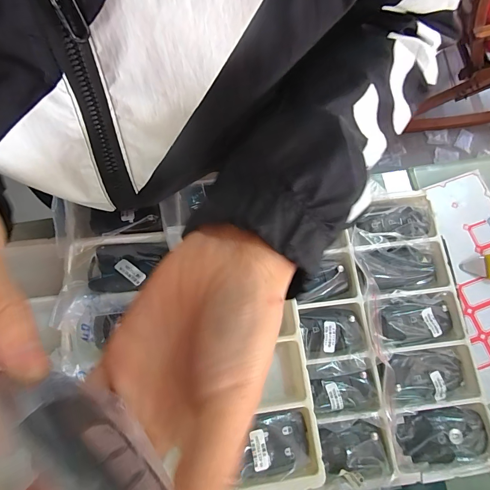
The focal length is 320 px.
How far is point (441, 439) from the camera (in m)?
0.252
